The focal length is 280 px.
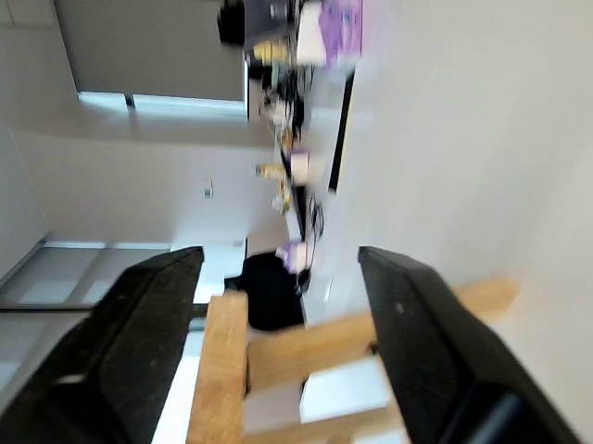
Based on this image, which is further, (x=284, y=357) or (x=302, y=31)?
(x=302, y=31)

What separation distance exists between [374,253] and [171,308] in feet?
0.215

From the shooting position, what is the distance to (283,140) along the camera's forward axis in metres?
1.222

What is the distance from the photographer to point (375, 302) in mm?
93

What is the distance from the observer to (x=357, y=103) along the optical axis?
0.538m

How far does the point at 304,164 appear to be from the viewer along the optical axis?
37.25 inches

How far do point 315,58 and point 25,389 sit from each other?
2.131 feet

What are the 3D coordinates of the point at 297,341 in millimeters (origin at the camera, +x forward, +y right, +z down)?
(143, 5, 53)

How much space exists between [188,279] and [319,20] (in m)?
0.628

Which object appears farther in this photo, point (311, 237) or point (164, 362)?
point (311, 237)

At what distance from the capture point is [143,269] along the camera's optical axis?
2.92 inches

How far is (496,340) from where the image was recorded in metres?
0.057

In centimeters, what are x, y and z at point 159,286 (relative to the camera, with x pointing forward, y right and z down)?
(7.4, -3.4, 1.3)

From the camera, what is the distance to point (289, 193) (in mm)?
1243

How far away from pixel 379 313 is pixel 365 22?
596 millimetres

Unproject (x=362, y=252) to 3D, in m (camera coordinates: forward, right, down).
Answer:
(0.104, 0.027, 0.005)

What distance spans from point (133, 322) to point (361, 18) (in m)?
0.646

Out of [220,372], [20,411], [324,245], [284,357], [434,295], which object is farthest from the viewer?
[324,245]

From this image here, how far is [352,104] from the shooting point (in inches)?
22.09

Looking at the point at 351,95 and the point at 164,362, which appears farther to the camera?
the point at 351,95

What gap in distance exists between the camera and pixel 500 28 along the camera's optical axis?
0.224 meters

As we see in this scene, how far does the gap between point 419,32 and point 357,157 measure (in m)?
0.216

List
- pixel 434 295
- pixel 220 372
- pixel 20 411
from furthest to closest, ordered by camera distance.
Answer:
pixel 220 372, pixel 434 295, pixel 20 411
